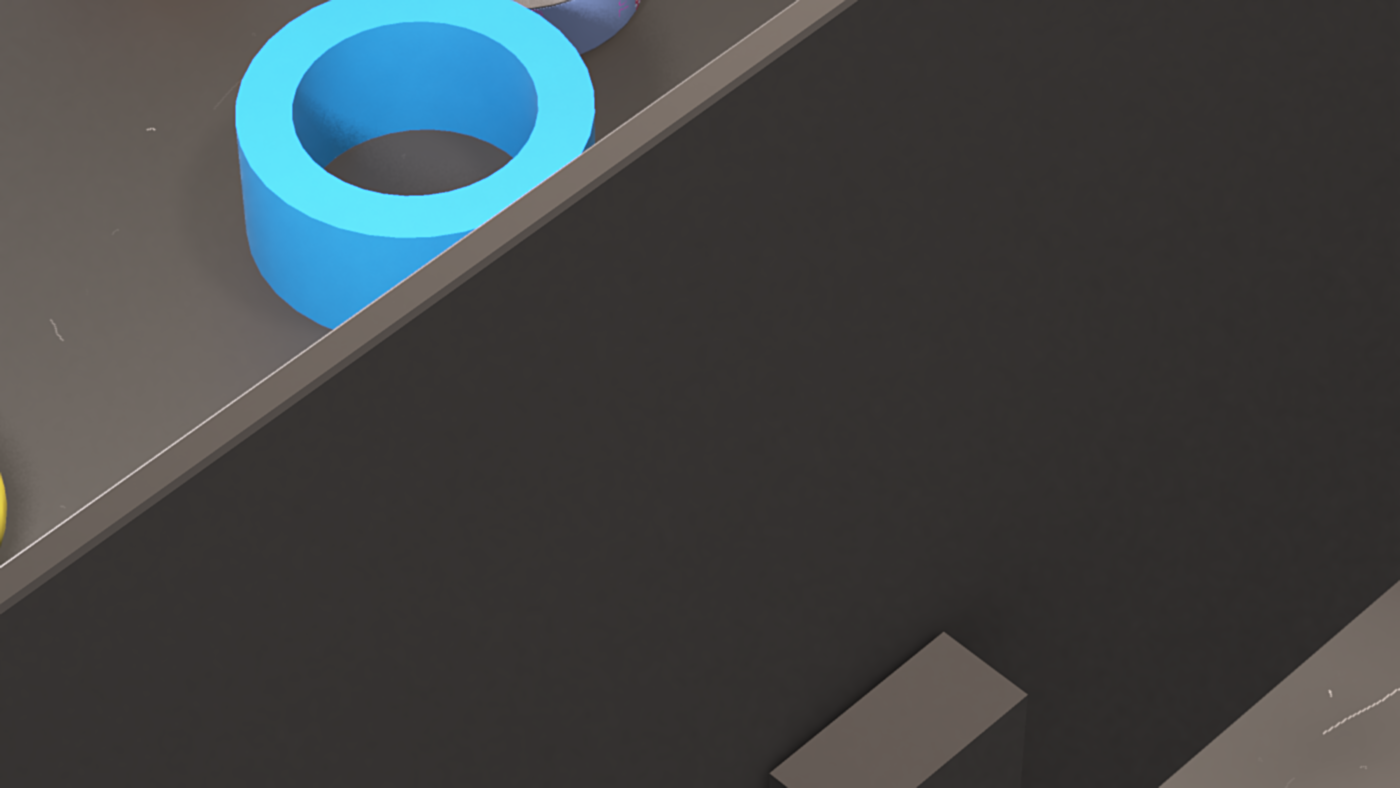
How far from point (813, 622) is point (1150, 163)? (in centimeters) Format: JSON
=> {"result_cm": 12.0}
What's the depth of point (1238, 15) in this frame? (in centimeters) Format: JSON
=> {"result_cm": 104.1}
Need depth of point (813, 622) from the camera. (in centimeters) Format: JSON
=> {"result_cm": 105.0}
